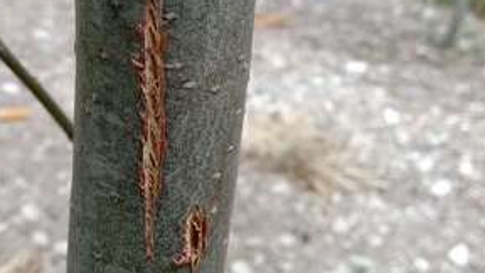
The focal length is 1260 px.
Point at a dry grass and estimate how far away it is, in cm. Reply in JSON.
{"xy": [305, 154], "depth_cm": 232.9}
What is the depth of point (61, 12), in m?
3.040
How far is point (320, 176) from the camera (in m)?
2.281
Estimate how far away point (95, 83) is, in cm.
114.7
